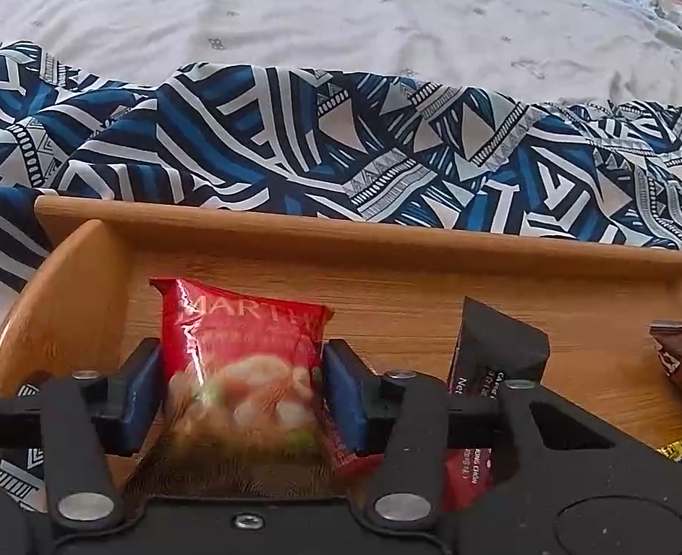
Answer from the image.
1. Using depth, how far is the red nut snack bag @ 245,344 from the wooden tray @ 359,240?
The distance of the red nut snack bag @ 245,344 from the wooden tray @ 359,240 is about 3.7 in.
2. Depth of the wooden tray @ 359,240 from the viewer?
The depth of the wooden tray @ 359,240 is 8.5 in.
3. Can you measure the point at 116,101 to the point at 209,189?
The 3D distance between the point at 116,101 and the point at 209,189 comes to 3.0 in.
